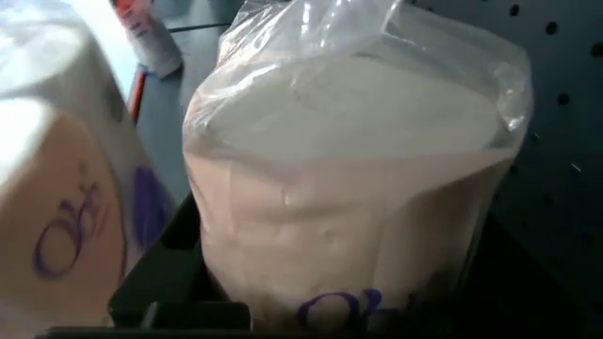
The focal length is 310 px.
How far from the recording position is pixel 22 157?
4.12 inches

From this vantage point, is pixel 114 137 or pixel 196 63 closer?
pixel 114 137

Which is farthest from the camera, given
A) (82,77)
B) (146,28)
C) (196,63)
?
(196,63)

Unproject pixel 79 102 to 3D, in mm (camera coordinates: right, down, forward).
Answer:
(-100, -31, 144)

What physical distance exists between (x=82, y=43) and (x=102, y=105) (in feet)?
0.113

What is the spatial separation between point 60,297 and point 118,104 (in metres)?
0.103

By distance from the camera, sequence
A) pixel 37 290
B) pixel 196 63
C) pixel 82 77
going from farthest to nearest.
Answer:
pixel 196 63
pixel 82 77
pixel 37 290

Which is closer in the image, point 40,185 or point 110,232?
point 40,185

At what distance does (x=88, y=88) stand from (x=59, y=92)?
0.63 inches

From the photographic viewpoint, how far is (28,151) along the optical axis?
10.7 cm

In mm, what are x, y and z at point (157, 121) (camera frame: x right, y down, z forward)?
(-189, -65, 423)

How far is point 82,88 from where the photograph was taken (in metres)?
0.149

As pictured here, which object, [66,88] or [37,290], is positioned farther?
[66,88]

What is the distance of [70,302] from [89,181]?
0.047 metres

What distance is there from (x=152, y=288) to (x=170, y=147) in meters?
0.337

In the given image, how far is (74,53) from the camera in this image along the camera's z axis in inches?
6.06

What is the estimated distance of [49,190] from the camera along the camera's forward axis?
0.111 metres

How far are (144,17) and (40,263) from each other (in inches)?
17.61

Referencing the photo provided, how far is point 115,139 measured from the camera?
16.1 centimetres

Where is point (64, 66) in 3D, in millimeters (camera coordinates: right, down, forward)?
(-108, -48, 145)

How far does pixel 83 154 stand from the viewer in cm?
12.9

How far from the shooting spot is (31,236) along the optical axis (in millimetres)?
104

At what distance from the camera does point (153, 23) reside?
1.513 feet
